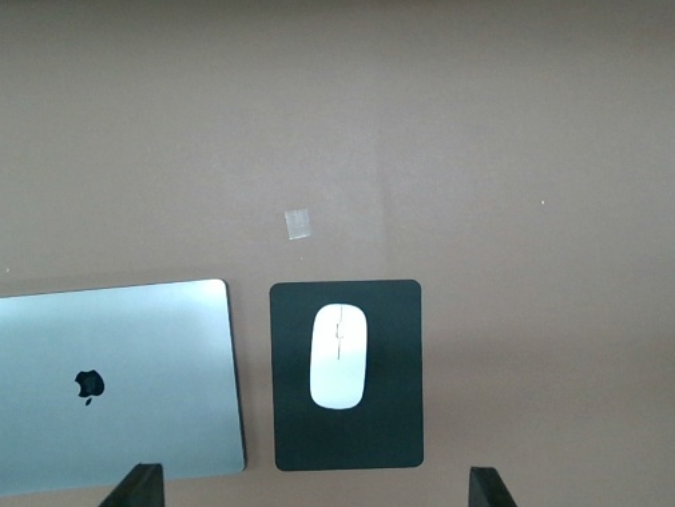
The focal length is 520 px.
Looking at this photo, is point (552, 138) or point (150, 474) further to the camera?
point (552, 138)

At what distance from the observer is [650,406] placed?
55.5 centimetres

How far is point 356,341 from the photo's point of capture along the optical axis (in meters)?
0.541

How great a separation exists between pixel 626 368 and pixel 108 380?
56.2 cm

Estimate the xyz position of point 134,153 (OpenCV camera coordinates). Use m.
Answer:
(-0.215, -0.106, 0.559)

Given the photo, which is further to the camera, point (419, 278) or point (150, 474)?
point (419, 278)

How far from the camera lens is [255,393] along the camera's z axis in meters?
0.557

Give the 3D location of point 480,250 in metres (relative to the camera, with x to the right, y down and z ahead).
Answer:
(0.155, -0.003, 0.557)

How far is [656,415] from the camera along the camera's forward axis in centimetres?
55.5

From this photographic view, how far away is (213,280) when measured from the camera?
1.801 feet

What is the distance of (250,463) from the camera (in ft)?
1.827

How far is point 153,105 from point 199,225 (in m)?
0.135

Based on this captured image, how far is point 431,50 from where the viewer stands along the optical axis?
0.558m

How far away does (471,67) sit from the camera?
1.829 ft

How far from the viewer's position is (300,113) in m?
0.559

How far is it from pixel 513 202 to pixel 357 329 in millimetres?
217

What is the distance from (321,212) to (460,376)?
234mm

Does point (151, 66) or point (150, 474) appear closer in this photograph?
point (150, 474)

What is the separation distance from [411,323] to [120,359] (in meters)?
0.311

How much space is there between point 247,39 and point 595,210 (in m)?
0.414

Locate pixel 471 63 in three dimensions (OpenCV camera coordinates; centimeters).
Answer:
(14.2, -20.1, 55.8)
